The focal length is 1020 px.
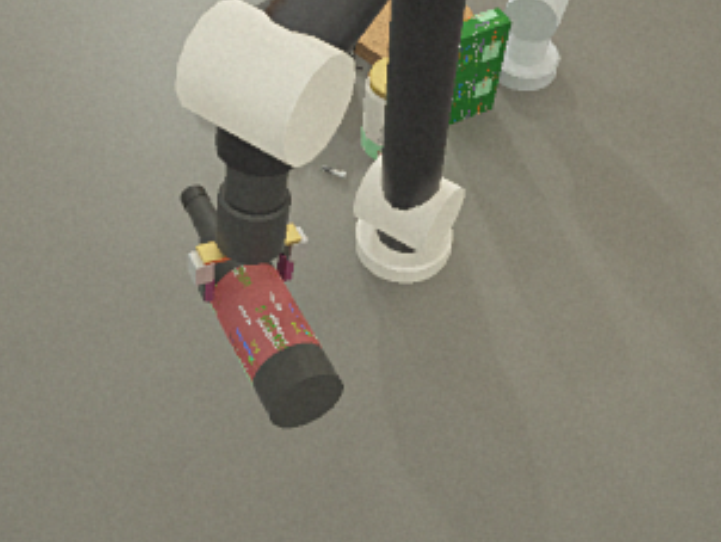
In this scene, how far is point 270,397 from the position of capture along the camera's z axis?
3.037 feet

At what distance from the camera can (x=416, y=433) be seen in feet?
4.206

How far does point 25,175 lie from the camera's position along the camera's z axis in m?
1.491

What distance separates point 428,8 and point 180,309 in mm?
559

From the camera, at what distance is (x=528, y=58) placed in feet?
5.309

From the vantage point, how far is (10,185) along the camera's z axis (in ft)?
4.853

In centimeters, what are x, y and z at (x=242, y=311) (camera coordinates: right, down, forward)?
(-11.4, 3.9, 97.4)

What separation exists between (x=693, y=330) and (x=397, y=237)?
1.384 feet

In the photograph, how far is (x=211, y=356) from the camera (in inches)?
52.33

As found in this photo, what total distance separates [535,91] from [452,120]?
16.0cm

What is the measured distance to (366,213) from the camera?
4.454ft

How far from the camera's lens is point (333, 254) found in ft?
4.718

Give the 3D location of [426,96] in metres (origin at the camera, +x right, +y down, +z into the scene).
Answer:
(0.073, -0.195, 1.142)
